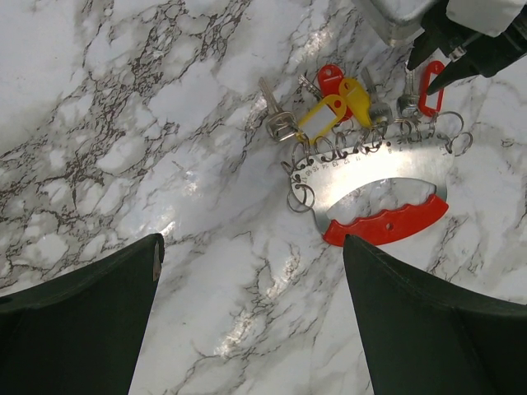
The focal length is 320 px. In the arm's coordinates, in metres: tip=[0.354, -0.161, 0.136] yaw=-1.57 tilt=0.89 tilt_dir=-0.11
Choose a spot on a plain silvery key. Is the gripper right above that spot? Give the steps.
Plain silvery key: at (282, 127)
Spot straight below the gripper: (240, 225)
Gap right in the image ≈ 0.035 m
Gap up in the image ≈ 0.081 m
Image right, in the arm's axes = (cos(yaw), sin(yaw)) = (cos(-1.57), sin(-1.57)) = (0.001, -1.000)
Image up, in the arm's axes = (-sin(yaw), cos(yaw)) = (1.000, 0.001)
Move = gap right × image right + gap up × image up = 0.035 × (0.001, -1.000) + 0.081 × (1.000, 0.001) = (0.081, -0.035) m
New position = tip + move = (0.354, -0.161) + (0.081, -0.035) = (0.435, -0.196) m
Distance to move = √(0.081² + (-0.035)²) = 0.088 m
Lined up (within 0.02 m)? 0.088 ≥ 0.02, so no
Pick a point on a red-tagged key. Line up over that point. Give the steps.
Red-tagged key: at (431, 103)
Spot straight below the gripper: (240, 225)
Gap right in the image ≈ 0.168 m
Gap up in the image ≈ 0.105 m
Image right, in the arm's axes = (cos(yaw), sin(yaw)) = (cos(-1.57), sin(-1.57)) = (0.001, -1.000)
Image up, in the arm's axes = (-sin(yaw), cos(yaw)) = (1.000, 0.001)
Move = gap right × image right + gap up × image up = 0.168 × (0.001, -1.000) + 0.105 × (1.000, 0.001) = (0.105, -0.168) m
New position = tip + move = (0.354, -0.161) + (0.105, -0.168) = (0.459, -0.329) m
Distance to move = √(0.105² + (-0.168)²) = 0.198 m
Lined up before the move (within 0.02 m)? 0.198 ≥ 0.02, so no
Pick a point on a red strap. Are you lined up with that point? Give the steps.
Red strap: at (389, 226)
Spot straight below the gripper: (240, 225)
Gap right in the image ≈ 0.130 m
Gap up in the image ≈ -0.003 m
Image right, in the arm's axes = (cos(yaw), sin(yaw)) = (cos(-1.57), sin(-1.57)) = (0.001, -1.000)
Image up, in the arm's axes = (-sin(yaw), cos(yaw)) = (1.000, 0.001)
Move = gap right × image right + gap up × image up = 0.130 × (0.001, -1.000) + (-0.003) × (1.000, 0.001) = (-0.003, -0.130) m
New position = tip + move = (0.354, -0.161) + (-0.003, -0.130) = (0.351, -0.291) m
Distance to move = √((-0.003)² + (-0.130)²) = 0.130 m
Lined up (within 0.02 m)? 0.130 ≥ 0.02, so no
